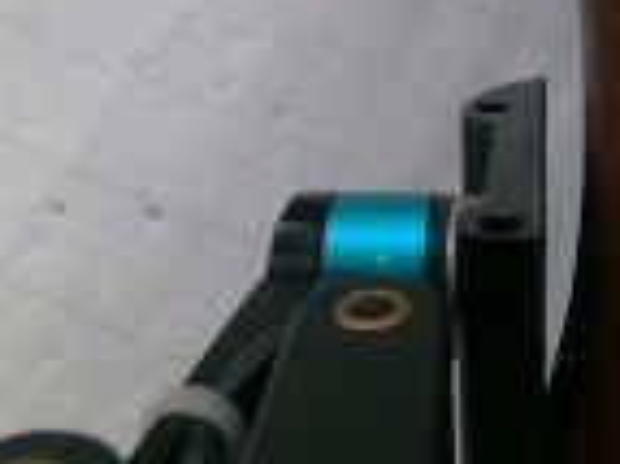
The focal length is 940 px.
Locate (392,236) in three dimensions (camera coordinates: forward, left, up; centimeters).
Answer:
(8.4, -0.7, 0.0)

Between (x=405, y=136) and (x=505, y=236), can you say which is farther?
(x=405, y=136)

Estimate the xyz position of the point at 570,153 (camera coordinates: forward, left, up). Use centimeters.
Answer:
(16.1, -4.5, 1.3)

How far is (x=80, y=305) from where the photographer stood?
15.4 centimetres

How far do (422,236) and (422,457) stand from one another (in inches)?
1.14

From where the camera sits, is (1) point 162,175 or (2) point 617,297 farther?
(1) point 162,175

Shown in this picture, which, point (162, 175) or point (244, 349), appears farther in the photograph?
point (162, 175)

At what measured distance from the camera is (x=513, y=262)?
7.5 centimetres

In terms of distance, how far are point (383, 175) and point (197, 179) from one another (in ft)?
0.10

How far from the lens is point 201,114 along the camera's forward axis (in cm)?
16.7

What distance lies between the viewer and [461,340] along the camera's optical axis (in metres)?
0.08

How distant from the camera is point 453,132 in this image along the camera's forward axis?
162 millimetres

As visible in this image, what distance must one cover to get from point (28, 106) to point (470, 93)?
74 millimetres

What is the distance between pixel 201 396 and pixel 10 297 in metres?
0.09

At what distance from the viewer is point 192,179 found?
16.2 centimetres

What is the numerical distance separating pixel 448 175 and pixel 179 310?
0.154 feet

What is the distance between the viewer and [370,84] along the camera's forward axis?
0.17m

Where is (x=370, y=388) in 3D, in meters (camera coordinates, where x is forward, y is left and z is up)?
(0.065, -0.004, -0.010)

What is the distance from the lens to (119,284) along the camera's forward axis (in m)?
0.15

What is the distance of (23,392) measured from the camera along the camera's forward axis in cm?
14.9
